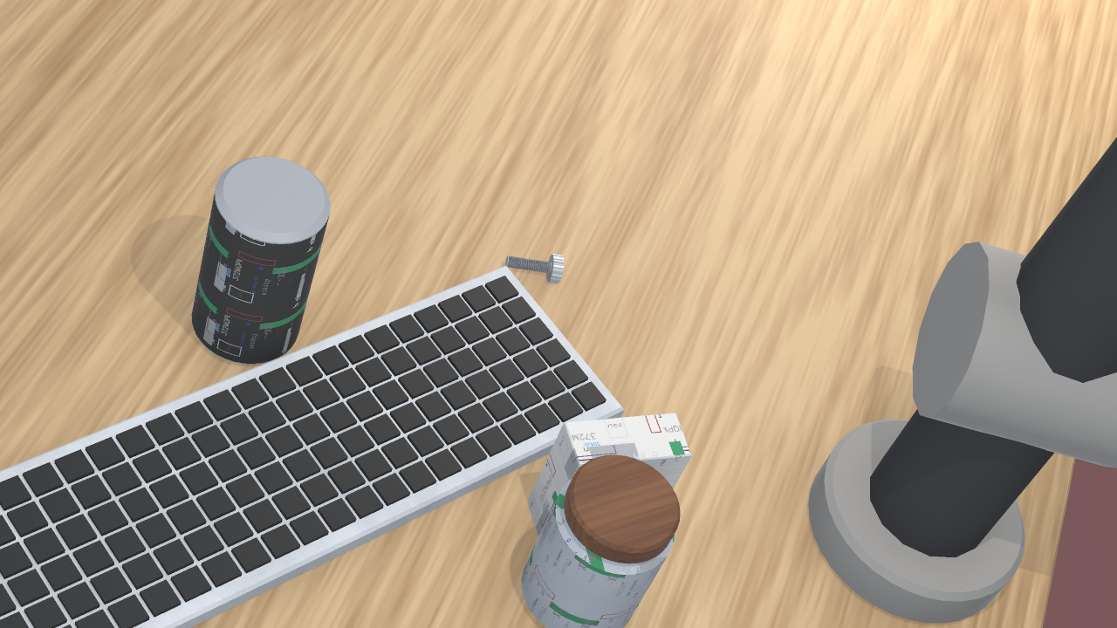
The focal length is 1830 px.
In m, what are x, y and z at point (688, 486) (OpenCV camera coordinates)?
(0.081, 0.108, 1.147)

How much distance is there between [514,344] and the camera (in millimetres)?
1160

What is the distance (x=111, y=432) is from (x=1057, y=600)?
1603mm

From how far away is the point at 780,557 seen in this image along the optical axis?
1.131 meters

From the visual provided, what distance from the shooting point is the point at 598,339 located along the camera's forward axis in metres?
1.204

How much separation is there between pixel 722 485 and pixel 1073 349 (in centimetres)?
27.0

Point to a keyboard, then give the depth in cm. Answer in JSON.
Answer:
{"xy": [288, 462], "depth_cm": 105.8}

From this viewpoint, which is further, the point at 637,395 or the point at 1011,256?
the point at 637,395

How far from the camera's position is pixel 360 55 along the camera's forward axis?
131.3 centimetres

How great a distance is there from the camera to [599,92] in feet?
4.451

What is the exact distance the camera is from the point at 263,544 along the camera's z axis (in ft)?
3.356

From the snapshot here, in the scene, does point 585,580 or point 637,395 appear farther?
point 637,395

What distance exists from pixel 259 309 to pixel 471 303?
6.16 inches

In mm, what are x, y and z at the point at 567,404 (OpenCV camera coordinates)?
(6, 56, 1140)

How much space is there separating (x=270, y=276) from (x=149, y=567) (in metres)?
0.178

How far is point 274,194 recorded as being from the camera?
41.04 inches

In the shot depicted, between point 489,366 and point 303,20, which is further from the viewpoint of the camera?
point 303,20

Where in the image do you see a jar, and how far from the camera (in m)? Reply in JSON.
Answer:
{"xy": [601, 545], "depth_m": 0.981}

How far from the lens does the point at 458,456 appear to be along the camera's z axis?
1093 mm
